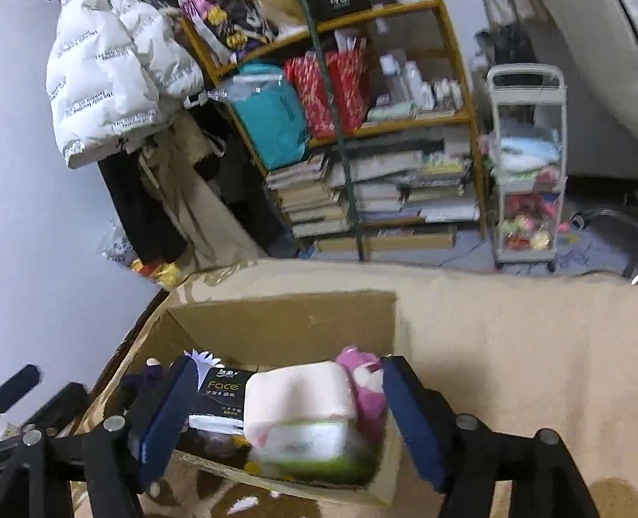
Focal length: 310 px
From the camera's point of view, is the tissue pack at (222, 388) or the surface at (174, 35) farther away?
The surface at (174, 35).
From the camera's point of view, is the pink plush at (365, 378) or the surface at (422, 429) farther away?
The pink plush at (365, 378).
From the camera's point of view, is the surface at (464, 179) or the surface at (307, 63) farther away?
The surface at (464, 179).
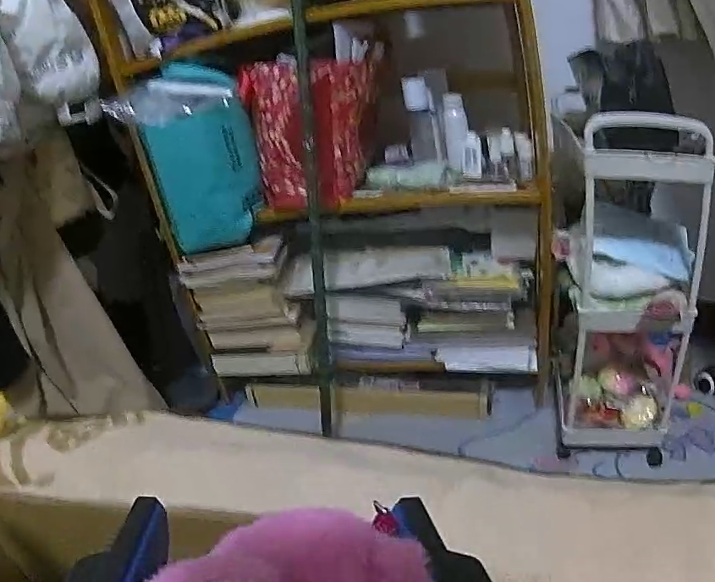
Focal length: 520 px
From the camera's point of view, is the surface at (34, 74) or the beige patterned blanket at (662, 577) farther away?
The surface at (34, 74).
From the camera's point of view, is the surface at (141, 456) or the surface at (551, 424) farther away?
The surface at (551, 424).
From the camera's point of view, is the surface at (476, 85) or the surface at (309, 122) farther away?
The surface at (476, 85).
